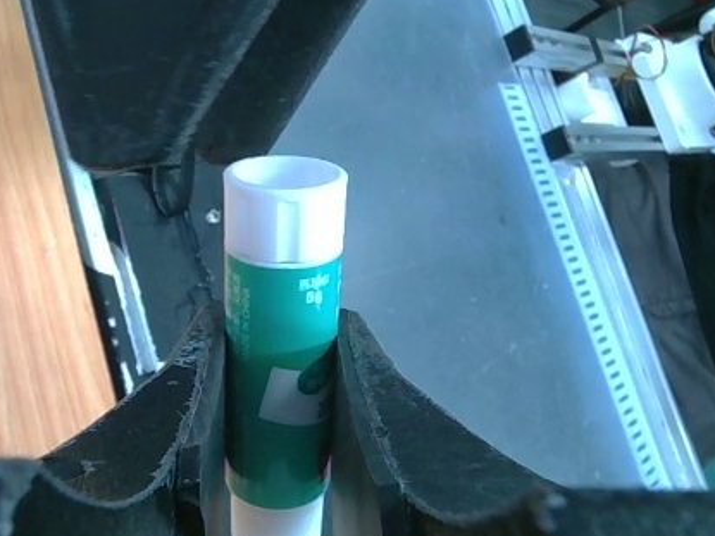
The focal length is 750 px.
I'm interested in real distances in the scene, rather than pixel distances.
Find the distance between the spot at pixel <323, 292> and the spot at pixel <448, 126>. Approximately 53.3 cm.
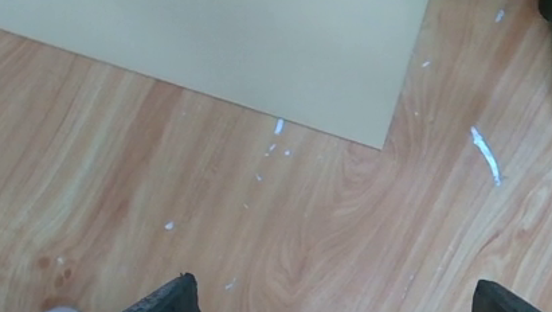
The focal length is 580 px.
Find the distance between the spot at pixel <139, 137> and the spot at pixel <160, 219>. Approximately 3.9 cm.
